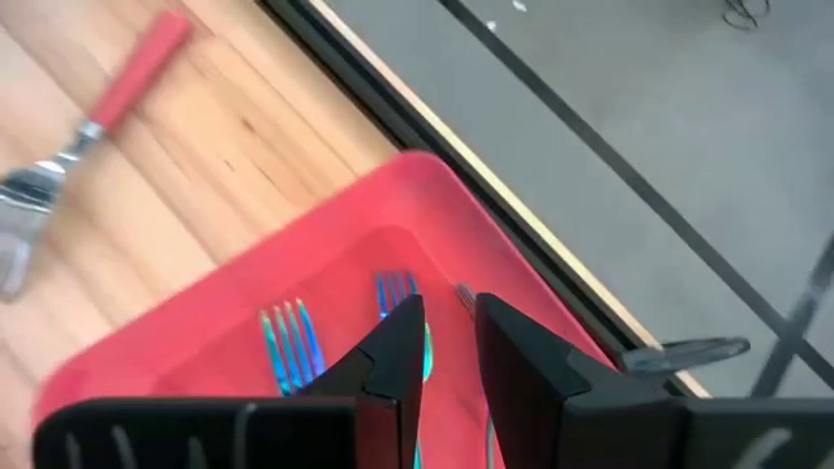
On which side, left or right, of the fingers is the red tray @ (x=196, y=325)?

left

In the wrist camera's image, what's the vertical gap between the red tray @ (x=196, y=325) and the gripper's pointing direction? Give it in centimetres.

6.3 cm down

How far ahead, along the approach direction, is the red tray @ (x=196, y=325) from the gripper fingers? Give it in centimetres.

9.0 cm

